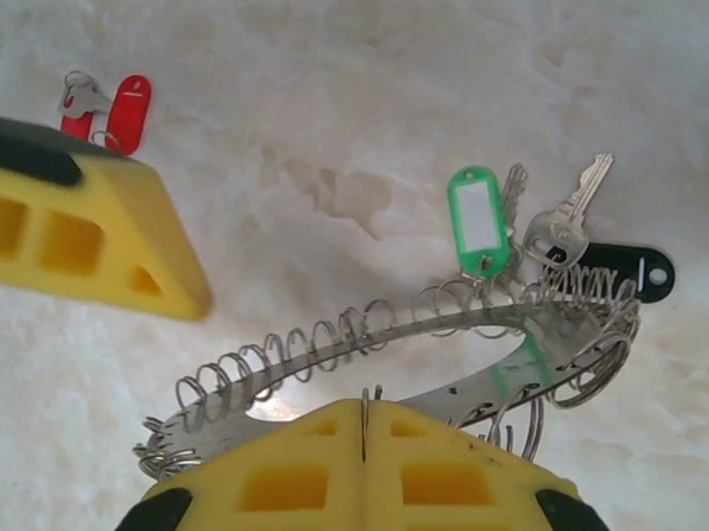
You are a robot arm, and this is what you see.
Tell me how wide the small green key @ (472, 188) is. -> 22 mm.
The small green key @ (472, 188) or the red key @ (129, 112), farther from camera? -> The red key.
what length is the small green key @ (472, 188) -> 49 mm.
